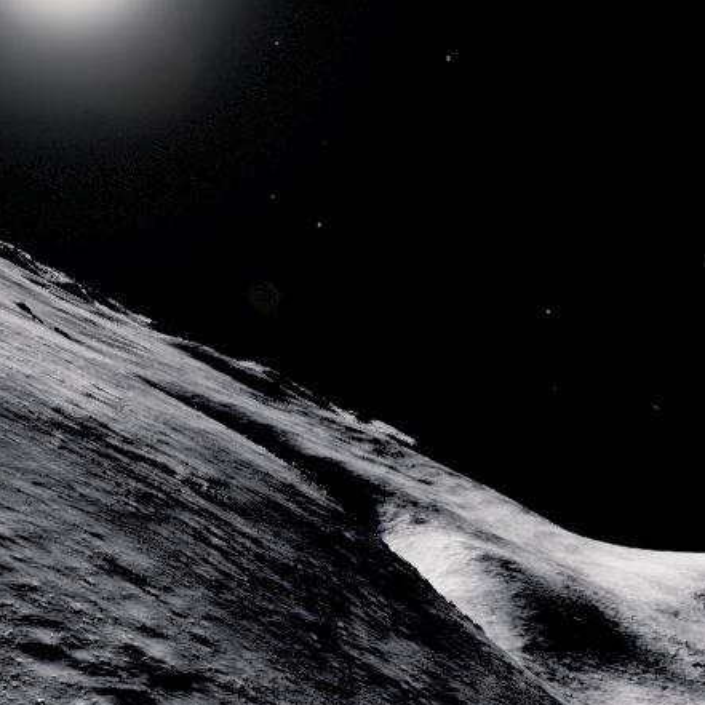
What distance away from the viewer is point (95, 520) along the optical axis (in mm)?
11779

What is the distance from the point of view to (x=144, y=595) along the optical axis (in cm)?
1014

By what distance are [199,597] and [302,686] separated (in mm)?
3171

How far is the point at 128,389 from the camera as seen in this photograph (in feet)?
104

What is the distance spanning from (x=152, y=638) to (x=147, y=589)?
171 cm

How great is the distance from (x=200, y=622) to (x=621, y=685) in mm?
79561

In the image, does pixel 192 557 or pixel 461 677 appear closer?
pixel 192 557

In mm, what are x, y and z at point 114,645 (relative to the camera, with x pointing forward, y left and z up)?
(8056, 4082, -5028)

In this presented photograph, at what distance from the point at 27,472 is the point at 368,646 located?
11714 mm

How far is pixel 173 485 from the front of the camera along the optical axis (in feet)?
59.4

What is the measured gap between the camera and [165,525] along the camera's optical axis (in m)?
14.3

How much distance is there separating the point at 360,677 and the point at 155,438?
549 inches

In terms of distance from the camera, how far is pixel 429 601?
1089 inches

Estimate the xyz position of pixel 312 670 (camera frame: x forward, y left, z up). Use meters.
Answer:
(12.07, 1.03, -8.00)

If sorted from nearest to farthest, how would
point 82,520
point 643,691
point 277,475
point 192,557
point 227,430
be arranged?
point 82,520 < point 192,557 < point 277,475 < point 227,430 < point 643,691

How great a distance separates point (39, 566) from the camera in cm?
872

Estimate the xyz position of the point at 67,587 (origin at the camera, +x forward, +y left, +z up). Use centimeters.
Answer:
(870, 525, -435)

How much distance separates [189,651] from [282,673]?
8.85 feet

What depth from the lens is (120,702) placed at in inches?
273

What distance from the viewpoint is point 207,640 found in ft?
33.2

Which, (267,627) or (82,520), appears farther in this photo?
(267,627)

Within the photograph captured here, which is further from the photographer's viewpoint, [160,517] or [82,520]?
[160,517]

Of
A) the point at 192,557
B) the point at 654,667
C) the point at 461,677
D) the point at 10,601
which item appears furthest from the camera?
the point at 654,667
